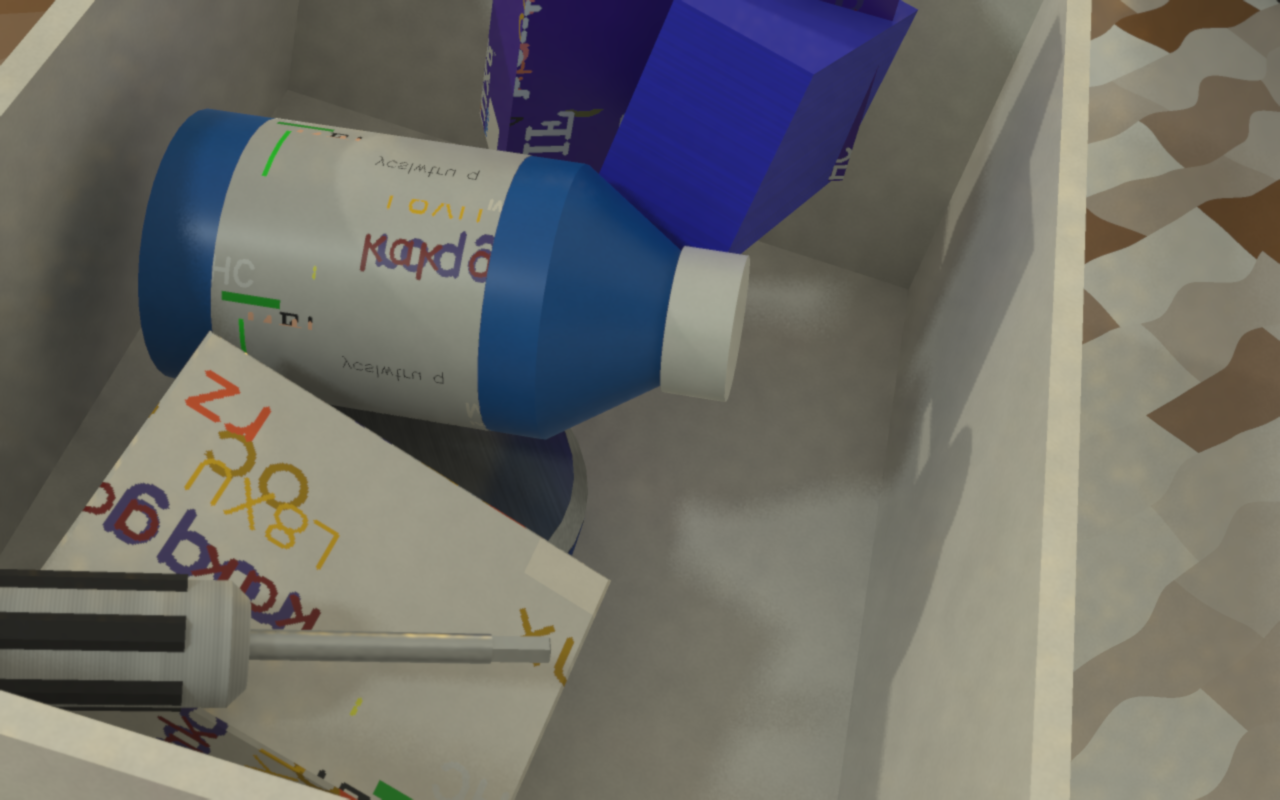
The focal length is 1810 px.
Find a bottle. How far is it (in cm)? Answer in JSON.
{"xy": [427, 276], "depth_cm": 34.5}
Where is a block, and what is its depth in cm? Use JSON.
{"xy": [745, 113], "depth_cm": 36.7}
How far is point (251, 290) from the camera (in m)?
0.35
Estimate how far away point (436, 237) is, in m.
0.35
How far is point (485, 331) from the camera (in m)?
0.35
